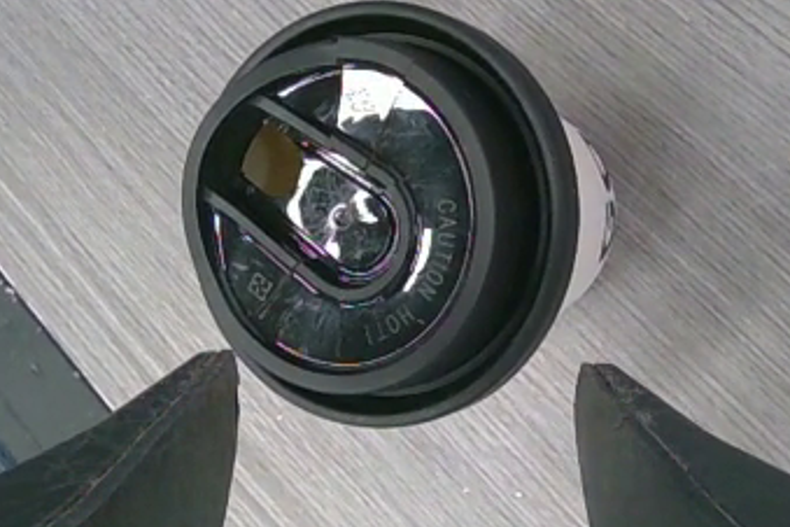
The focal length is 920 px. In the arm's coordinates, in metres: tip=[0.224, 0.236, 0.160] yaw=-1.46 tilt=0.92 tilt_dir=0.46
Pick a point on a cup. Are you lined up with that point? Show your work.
Cup: pixel (397, 213)
Where the gripper would land if lowered vertically: (472, 359)
Offset right in the image ≈ -0.012 m
Offset up in the image ≈ 0.027 m
Image right, in the arm's axes = (cos(yaw), sin(yaw)) = (cos(-1.46), sin(-1.46)) = (0.111, -0.994)
Image up, in the arm's axes = (-sin(yaw), cos(yaw)) = (0.994, 0.111)
Move = offset right × image right + offset up × image up = -0.012 × (0.111, -0.994) + 0.027 × (0.994, 0.111) = (0.026, 0.015) m
Goal = tip + move = (0.224, 0.236) + (0.026, 0.015) = (0.250, 0.251) m
Distance to move = √(0.026² + 0.015²) = 0.030 m
Lined up (within 0.02 m)? 0.030 ≥ 0.02, so no
